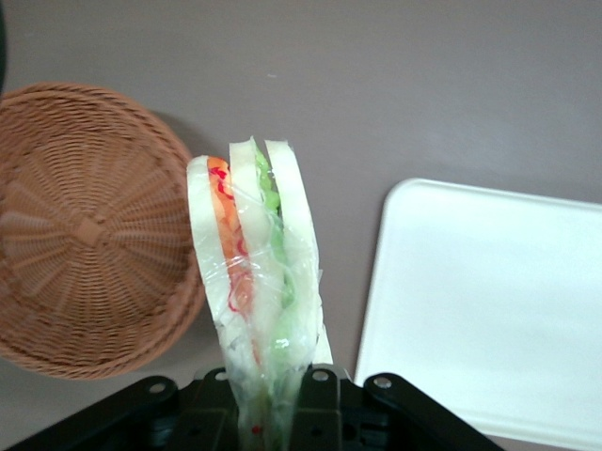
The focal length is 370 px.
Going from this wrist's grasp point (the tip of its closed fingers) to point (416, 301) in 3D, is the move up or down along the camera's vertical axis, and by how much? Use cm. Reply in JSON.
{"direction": "down", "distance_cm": 2.4}

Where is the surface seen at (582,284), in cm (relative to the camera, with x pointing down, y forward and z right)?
(5.7, 38.6, 29.7)

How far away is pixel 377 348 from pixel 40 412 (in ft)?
1.335

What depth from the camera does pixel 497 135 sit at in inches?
14.78

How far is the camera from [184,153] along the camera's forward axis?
13.21 inches

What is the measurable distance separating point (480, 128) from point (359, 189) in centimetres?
13.8

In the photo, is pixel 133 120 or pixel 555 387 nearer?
pixel 133 120

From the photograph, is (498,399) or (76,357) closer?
(76,357)

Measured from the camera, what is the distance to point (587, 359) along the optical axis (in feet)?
1.295

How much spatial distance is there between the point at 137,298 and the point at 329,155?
10.23 inches

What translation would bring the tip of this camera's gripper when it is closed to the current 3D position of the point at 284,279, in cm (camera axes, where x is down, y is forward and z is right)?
(-3.5, -3.3, 0.5)

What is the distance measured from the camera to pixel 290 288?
0.422 feet

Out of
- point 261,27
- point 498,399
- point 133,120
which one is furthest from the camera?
point 498,399

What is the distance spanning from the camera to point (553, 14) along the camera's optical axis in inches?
14.22

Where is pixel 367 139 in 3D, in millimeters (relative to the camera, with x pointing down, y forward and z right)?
(-95, 383, 67)

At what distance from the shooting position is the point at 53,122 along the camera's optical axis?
1.216 feet

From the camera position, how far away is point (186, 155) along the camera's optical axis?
33.6 centimetres

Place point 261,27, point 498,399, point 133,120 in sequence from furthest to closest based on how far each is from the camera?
point 498,399, point 261,27, point 133,120

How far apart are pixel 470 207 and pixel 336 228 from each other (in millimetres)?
143

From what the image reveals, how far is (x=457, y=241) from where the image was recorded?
1.268ft

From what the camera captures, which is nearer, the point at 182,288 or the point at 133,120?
the point at 133,120

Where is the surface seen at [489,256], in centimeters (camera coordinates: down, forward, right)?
(2.7, 38.7, 19.8)

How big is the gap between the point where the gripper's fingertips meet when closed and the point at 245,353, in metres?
0.048

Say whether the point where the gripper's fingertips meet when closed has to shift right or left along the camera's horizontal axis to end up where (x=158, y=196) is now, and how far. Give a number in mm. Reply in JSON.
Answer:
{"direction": "left", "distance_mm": 141}

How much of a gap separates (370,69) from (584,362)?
15.36 inches

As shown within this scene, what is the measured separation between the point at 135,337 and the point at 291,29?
0.360m

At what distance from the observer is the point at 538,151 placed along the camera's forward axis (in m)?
0.375
